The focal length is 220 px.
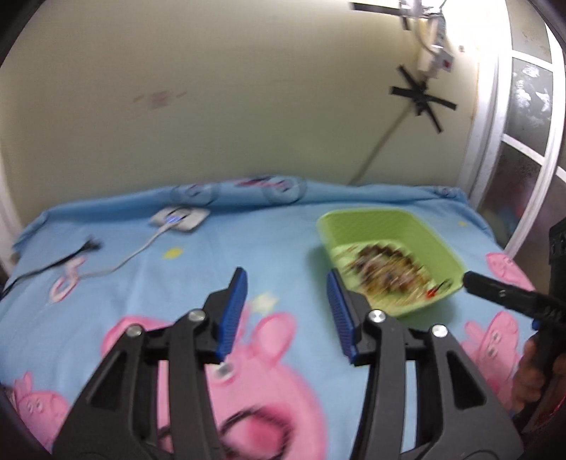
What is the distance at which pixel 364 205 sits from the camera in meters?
0.399

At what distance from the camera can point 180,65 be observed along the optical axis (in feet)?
0.794

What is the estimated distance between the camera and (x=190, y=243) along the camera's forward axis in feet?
1.000

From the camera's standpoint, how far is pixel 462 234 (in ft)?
1.183

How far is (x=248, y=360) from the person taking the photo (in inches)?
6.90

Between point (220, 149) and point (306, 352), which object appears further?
point (220, 149)

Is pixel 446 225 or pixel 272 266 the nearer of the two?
pixel 272 266

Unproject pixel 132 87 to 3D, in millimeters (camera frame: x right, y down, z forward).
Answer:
(-250, -223, 236)

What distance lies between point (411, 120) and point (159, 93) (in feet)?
1.606

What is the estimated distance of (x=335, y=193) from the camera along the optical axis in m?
0.388

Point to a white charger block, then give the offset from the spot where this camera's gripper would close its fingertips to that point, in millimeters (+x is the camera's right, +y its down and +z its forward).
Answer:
(180, 219), offset (-177, -43, 204)

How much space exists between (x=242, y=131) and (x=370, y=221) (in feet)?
0.826

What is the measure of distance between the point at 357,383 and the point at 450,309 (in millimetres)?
171

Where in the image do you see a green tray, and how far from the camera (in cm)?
[435, 240], 26.5 cm

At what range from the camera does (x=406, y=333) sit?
6.9 centimetres

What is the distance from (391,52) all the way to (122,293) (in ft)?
1.941

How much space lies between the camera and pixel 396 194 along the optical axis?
0.417 m

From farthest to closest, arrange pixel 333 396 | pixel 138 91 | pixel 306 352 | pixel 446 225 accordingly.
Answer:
pixel 446 225, pixel 138 91, pixel 306 352, pixel 333 396

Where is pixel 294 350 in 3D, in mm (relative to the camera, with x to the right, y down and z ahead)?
(9, 122, 187)

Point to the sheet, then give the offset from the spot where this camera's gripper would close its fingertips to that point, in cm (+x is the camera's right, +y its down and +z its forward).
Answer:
(106, 283), offset (-24.9, 4.6, 8.7)
